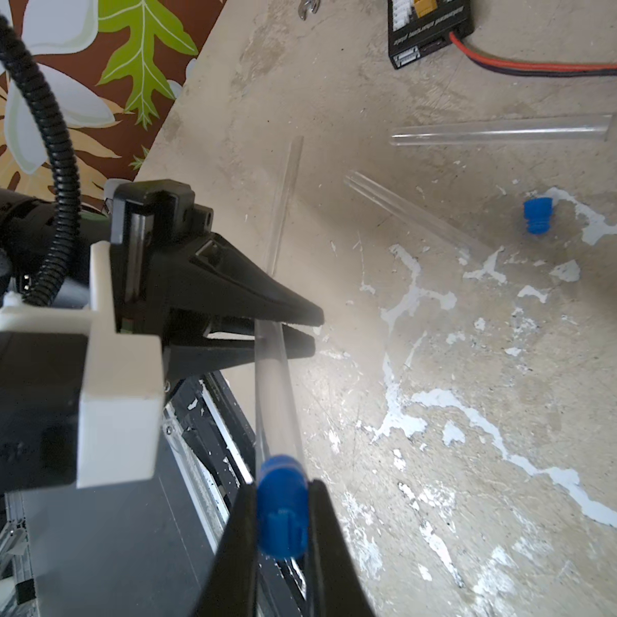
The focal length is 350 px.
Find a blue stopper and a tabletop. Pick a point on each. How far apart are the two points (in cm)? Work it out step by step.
Blue stopper: pixel (281, 512), depth ≈ 8.1 cm
Tabletop: pixel (586, 427), depth ≈ 21.1 cm
Difference in the image plane ≈ 19.0 cm
Depth difference = 21.1 - 8.1 = 13.0 cm
Straight-line distance = √(difference in the image plane² + depth difference²) = √(19.0² + 13.0²) = 23.0 cm
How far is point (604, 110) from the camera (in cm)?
22.8
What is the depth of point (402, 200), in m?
0.304
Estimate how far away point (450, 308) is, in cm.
26.8
